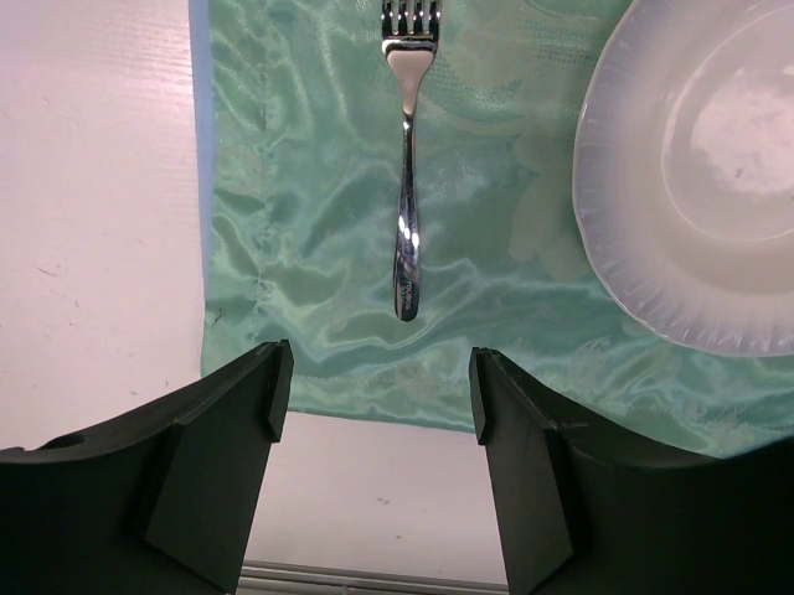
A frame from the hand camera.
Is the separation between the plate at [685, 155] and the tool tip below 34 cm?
yes
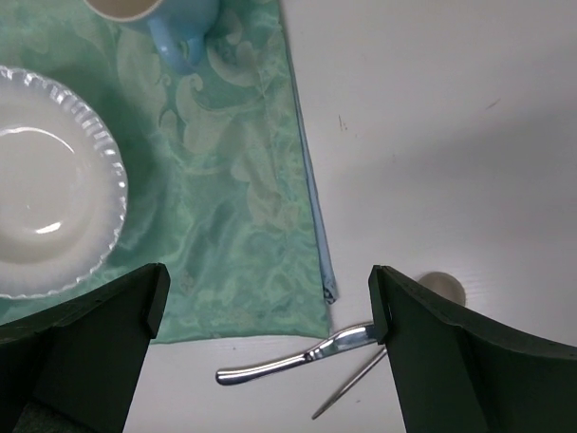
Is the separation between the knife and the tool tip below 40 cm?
yes
